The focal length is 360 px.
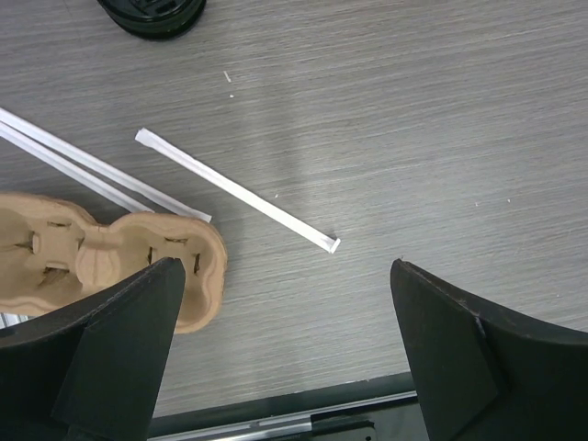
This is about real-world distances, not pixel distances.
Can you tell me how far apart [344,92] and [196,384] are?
33.6cm

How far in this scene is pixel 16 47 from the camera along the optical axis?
315 millimetres

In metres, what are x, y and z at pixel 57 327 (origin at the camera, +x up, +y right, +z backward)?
(-0.023, -0.052, -0.078)

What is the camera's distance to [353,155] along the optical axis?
1.146ft

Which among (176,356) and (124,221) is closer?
(124,221)

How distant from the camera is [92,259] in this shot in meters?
0.298

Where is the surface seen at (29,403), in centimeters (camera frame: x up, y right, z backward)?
(-3.2, -4.6, -6.2)

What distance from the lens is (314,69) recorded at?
333 mm

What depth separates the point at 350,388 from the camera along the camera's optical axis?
0.401 m

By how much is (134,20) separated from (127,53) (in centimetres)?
4.6

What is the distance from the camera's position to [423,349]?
114 millimetres

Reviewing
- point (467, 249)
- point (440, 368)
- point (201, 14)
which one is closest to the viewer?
point (440, 368)

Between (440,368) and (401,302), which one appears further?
(401,302)

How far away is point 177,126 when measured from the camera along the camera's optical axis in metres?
0.335

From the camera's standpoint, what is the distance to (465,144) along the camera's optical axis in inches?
13.92

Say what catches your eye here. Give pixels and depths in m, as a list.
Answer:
- tray (111, 258): 0.299 m
- lid (153, 15): 0.285 m

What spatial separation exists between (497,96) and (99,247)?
1.278 feet

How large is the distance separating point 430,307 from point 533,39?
1.173ft
